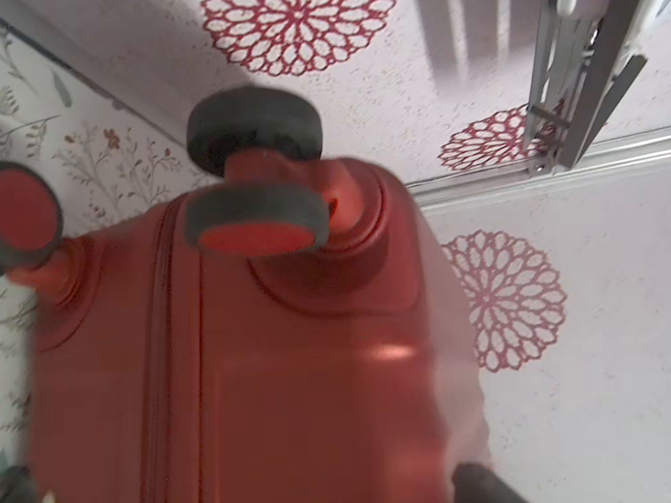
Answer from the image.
> For the surface at (641,218) and the surface at (323,72), how much farther from the camera is the first? Give it in metres.
That's about 0.245 metres.
> How far off is the surface at (513,334) from whoever took this picture? Give it in metres.
Estimated at 0.740 metres.
> Find the distance between the surface at (327,345) and the surface at (169,225). Give it in metres.
0.098 metres or so.
> camera to the surface at (365,149) distance pls
Give it in metres.
0.642 metres or so.
> is the surface at (327,345) more distant from the lens than the surface at (169,225)
No.
> What's the z-distance of the surface at (300,286) from the camera? Give it in metres.
It's about 0.184 metres away.
> How far apart, point to point, are the surface at (641,218) and the surface at (365,149)? Give it in metres.
It comes to 0.398 metres.
